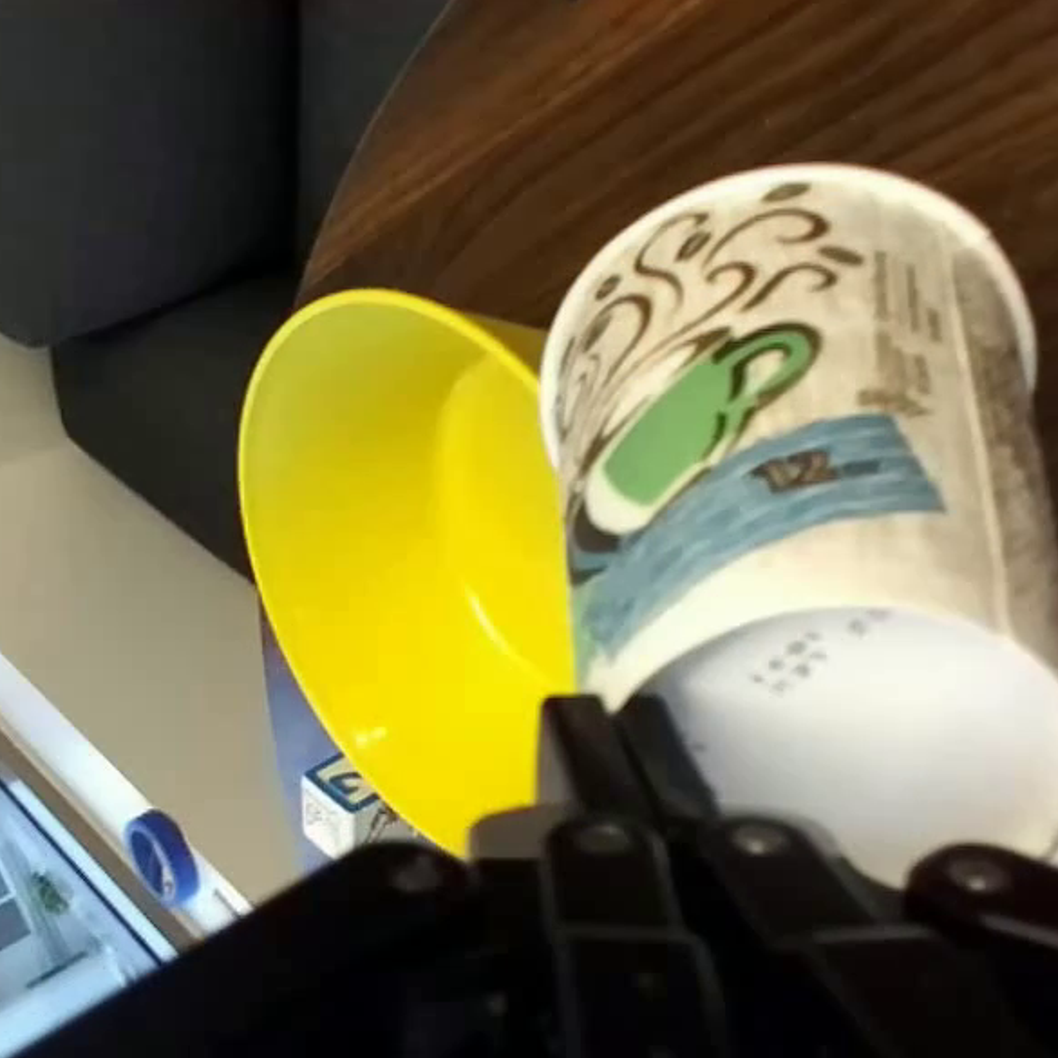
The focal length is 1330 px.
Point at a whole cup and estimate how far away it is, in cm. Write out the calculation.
Pixel: (787, 353)
Endpoints: (566, 567), (1046, 496)
Size in pixels = sqrt((1046 - 566)^2 + (567 - 496)^2) = 485 px
Real size ≈ 6.3 cm
Distance from the camera = focal length * real size / size in pixels = 1330 * 6.3 / 485 = 17.3 cm
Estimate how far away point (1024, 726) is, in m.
0.160
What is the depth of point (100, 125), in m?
1.317
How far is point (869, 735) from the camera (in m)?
0.167
